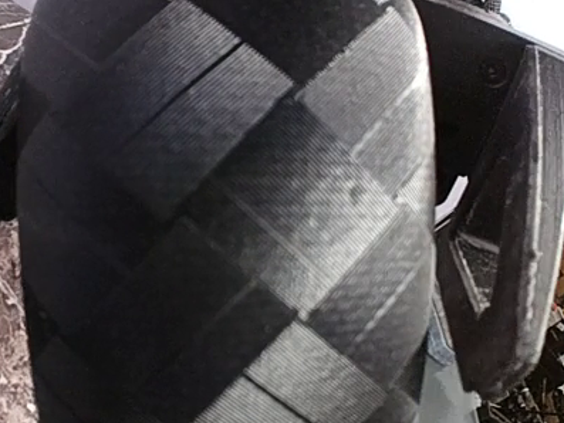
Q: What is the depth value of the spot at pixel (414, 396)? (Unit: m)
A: About 0.071 metres.
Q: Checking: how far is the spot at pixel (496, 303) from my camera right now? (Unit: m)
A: 0.083 metres.
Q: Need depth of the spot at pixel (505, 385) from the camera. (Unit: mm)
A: Close to 70 millimetres.
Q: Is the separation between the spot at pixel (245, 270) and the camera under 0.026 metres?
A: No.
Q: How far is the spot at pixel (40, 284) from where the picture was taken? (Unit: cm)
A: Looks like 6.0 centimetres.
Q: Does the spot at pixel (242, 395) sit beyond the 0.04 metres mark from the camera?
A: Yes.
